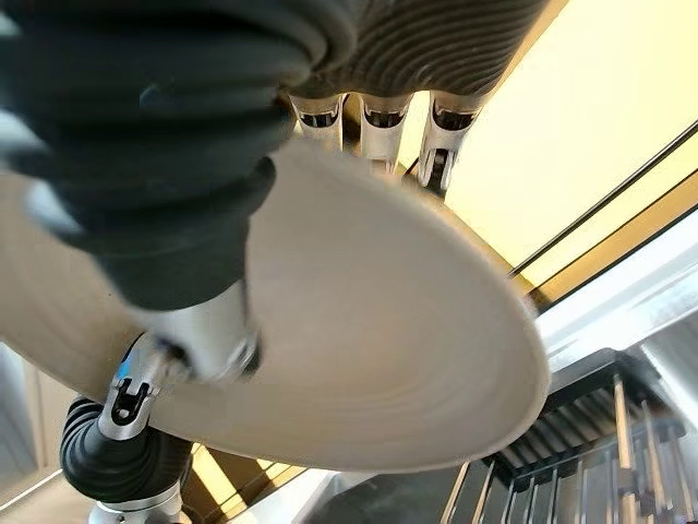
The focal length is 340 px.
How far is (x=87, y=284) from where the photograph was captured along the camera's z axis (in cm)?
15.8

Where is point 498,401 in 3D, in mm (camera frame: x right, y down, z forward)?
(71, 52, 148)

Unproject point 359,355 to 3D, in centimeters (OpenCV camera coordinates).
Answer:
(1.4, 4.0, 17.8)

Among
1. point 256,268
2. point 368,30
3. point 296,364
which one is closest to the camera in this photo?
point 368,30

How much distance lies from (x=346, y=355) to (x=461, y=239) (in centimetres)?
10.3

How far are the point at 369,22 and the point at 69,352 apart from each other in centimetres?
20.1

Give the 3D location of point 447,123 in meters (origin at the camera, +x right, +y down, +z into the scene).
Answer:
(0.038, -0.052, 0.115)

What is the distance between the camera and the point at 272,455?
23.4cm

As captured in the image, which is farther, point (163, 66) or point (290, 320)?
point (290, 320)

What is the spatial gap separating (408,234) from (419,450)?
0.480 feet

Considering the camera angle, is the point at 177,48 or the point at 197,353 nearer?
the point at 177,48

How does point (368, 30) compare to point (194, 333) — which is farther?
point (194, 333)

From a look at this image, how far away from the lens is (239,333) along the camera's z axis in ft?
0.37

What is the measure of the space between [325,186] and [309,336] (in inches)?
4.07

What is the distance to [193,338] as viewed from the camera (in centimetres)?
9.9

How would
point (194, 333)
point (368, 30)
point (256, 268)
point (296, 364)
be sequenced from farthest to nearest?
point (296, 364) > point (256, 268) > point (194, 333) > point (368, 30)

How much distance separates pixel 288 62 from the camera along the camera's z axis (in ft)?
0.17

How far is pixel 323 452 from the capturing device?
22.4 cm

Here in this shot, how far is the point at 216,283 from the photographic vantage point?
8.4 cm

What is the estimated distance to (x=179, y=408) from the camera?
8.89 inches

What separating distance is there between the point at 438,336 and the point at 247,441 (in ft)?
0.52

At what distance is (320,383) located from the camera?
20.6 centimetres

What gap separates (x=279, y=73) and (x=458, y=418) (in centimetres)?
16.7
